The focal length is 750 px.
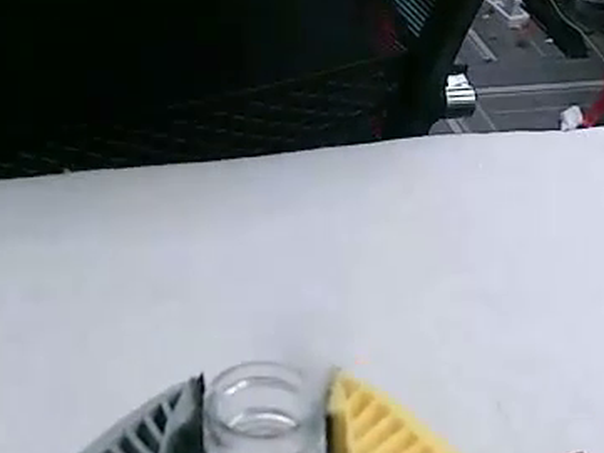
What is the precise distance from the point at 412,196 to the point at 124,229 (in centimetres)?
15.0

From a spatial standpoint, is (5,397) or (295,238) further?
(295,238)

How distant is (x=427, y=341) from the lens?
0.331 metres

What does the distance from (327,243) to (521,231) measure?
0.102 meters

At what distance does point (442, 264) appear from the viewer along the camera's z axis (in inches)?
14.47

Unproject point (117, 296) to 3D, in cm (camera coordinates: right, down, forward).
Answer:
(-8.2, 3.1, 33.3)

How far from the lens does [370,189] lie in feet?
1.318

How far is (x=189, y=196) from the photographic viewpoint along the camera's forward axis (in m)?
0.383

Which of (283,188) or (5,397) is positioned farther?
(283,188)

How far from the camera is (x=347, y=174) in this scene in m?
0.408

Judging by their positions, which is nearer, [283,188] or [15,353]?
[15,353]

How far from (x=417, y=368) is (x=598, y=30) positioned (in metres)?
1.964

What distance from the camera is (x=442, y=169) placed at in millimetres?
420

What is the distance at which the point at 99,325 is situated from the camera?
0.322 m

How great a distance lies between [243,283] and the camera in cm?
34.6

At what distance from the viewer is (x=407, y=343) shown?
0.330 m

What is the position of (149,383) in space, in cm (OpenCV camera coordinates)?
(-6.2, 6.4, 30.4)

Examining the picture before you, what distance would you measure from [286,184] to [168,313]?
103 mm

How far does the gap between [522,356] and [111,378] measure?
0.578ft

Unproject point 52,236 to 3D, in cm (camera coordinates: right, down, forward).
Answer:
(-11.8, 0.5, 35.4)

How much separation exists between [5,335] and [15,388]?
2.8 centimetres
